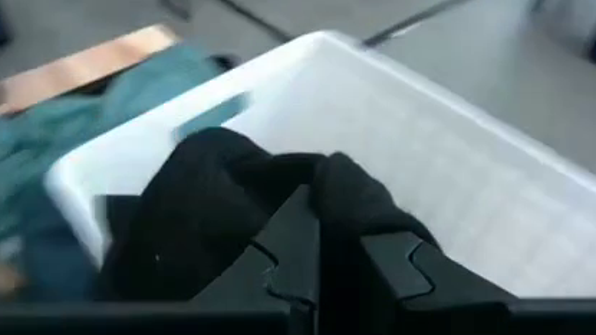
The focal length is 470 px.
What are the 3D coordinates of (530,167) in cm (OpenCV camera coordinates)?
(18.8, 0.0, 38.1)

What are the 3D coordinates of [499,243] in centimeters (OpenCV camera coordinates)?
(18.4, 6.9, 43.5)

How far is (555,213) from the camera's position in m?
0.38

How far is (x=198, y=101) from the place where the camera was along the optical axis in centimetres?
40.5

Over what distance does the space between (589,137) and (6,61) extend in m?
2.60

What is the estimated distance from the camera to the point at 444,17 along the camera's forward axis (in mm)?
2558

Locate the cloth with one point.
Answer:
(220, 197)

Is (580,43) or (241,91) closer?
(241,91)

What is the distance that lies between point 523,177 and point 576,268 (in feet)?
0.28

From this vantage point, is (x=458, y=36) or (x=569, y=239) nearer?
(x=569, y=239)

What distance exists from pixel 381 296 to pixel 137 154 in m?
0.34

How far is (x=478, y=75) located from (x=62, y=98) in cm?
198.2

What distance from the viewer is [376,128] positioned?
48.2 centimetres

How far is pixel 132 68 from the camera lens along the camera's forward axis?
0.74 meters

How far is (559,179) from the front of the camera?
14.47 inches

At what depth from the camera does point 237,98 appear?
1.408 feet

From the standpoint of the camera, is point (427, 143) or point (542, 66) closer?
point (427, 143)

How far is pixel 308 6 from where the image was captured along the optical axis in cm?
254.3
